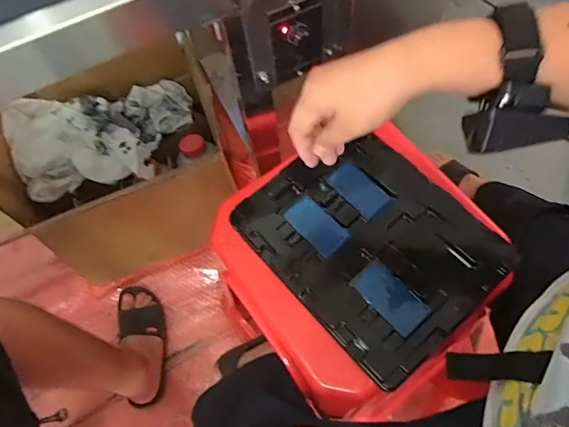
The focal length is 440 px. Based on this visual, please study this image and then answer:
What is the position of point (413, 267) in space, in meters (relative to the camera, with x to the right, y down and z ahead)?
(0.150, 0.063, 0.514)

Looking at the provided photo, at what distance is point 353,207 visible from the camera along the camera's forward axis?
21.66 inches

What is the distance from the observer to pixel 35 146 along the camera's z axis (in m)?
0.825

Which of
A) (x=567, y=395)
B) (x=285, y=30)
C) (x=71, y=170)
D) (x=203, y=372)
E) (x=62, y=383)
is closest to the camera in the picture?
(x=567, y=395)

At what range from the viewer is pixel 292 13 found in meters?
0.438

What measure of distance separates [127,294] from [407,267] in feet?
2.425

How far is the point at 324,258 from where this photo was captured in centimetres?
52.4

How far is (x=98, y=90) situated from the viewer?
941 millimetres

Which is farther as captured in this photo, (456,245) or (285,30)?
(456,245)

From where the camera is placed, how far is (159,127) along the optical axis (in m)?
0.899

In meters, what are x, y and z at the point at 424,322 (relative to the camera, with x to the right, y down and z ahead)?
(0.153, 0.120, 0.483)

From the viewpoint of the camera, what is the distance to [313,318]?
0.503m

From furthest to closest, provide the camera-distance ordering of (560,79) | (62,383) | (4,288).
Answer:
(4,288), (62,383), (560,79)

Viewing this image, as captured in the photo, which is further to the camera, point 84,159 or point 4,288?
point 4,288

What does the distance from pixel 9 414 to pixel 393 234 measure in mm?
481

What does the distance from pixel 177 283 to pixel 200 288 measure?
56 millimetres

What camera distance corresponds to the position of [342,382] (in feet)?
1.608

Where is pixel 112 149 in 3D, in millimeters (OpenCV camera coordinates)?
(-328, -123, 842)

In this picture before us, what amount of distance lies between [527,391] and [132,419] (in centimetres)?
84.2

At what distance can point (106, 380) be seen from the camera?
0.818 metres

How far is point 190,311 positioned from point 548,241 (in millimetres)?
730

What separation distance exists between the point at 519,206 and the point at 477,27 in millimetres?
443

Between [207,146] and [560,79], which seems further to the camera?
[207,146]
